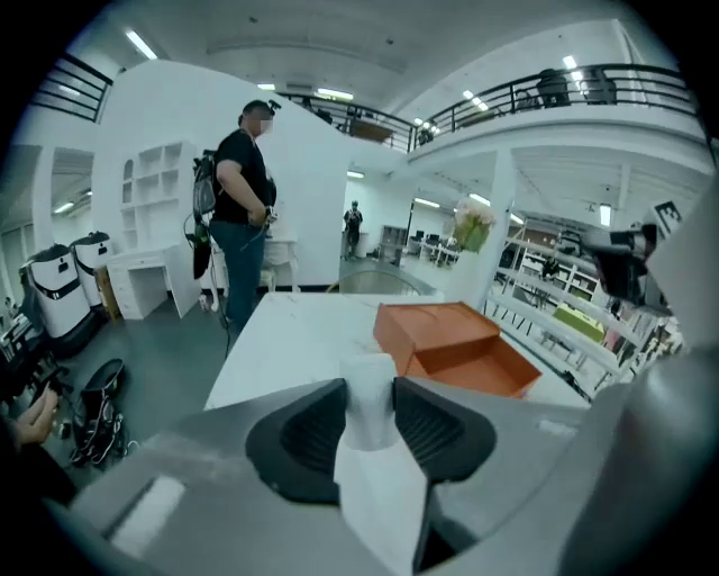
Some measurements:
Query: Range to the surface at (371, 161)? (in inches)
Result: That's 131.4 in.
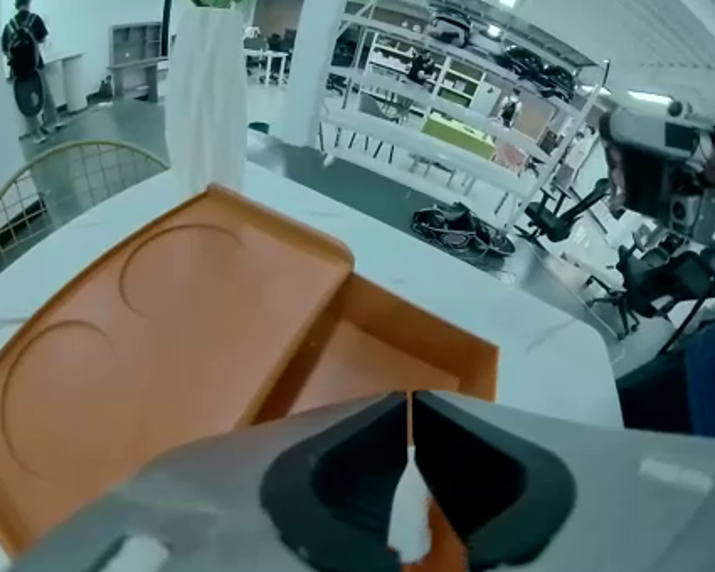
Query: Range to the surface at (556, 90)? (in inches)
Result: That's 44.2 in.
